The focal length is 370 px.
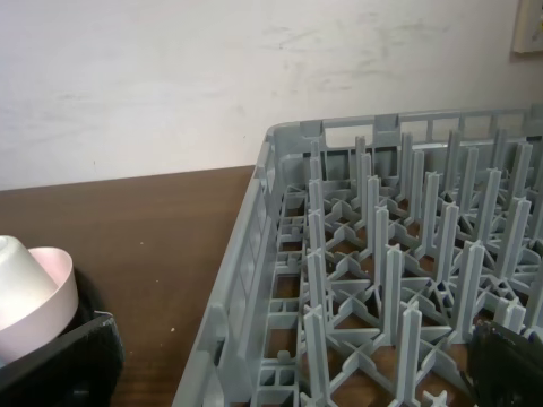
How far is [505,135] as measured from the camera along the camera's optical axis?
0.411 metres

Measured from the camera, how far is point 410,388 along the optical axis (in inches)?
8.77

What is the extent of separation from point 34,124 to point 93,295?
38.1 centimetres

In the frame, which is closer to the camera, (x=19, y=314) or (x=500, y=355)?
(x=500, y=355)

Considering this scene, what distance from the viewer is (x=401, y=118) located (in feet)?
1.487

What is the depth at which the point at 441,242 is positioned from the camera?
0.997ft

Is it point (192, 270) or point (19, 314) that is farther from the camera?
point (192, 270)

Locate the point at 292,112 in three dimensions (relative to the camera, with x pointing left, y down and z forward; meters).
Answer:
(-0.034, -0.145, 0.584)

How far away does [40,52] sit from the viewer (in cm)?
56.4

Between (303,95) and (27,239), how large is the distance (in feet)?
1.449

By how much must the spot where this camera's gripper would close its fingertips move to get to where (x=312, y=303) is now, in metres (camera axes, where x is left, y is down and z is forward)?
(-0.024, 0.036, 0.165)

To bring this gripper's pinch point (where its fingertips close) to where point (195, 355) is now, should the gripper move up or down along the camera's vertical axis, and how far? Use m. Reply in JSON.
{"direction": "down", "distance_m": 0.037}

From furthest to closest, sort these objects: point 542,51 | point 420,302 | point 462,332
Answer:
point 542,51
point 420,302
point 462,332

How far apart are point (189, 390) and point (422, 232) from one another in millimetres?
270

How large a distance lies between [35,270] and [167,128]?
33.3cm

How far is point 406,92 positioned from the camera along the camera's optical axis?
21.88 inches

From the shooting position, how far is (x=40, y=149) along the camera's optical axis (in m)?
0.644

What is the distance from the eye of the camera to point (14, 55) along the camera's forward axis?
1.868ft

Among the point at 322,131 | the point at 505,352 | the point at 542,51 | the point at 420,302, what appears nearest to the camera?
the point at 505,352

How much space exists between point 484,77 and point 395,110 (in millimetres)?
140

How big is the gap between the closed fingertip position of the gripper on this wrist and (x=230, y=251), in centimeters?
15.9

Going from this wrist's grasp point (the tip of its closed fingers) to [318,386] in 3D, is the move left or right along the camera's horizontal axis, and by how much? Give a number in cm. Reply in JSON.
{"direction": "right", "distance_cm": 2.3}

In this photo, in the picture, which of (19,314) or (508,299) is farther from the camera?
(19,314)

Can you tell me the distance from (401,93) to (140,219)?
43.0 centimetres

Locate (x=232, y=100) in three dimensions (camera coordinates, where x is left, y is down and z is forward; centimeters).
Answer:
(6.0, -16.3, 58.1)

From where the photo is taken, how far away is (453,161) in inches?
16.71

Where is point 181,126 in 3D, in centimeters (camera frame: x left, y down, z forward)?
(14.5, -12.6, 60.7)
